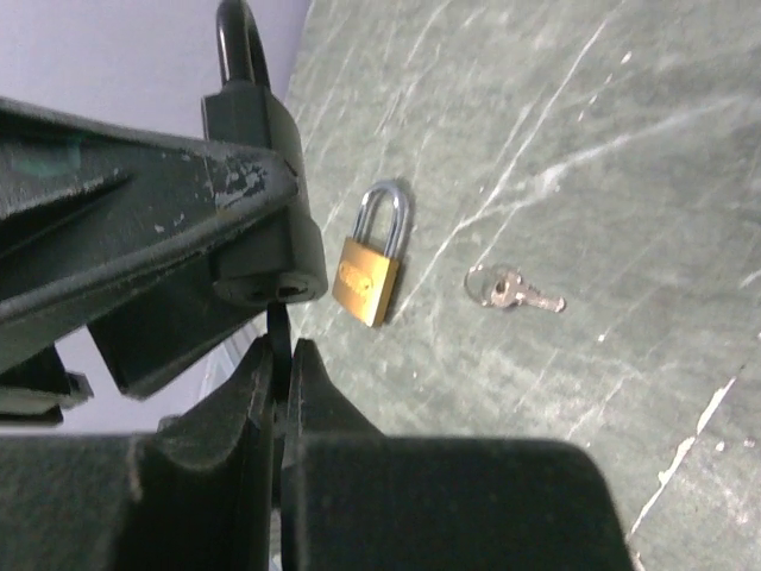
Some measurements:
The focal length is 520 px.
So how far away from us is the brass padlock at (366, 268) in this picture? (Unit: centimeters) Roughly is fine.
About 38 cm

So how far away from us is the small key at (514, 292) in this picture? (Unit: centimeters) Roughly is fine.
About 27 cm

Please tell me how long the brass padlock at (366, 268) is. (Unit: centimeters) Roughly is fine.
About 10 cm

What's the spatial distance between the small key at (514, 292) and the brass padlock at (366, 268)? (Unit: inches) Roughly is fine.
About 5 in

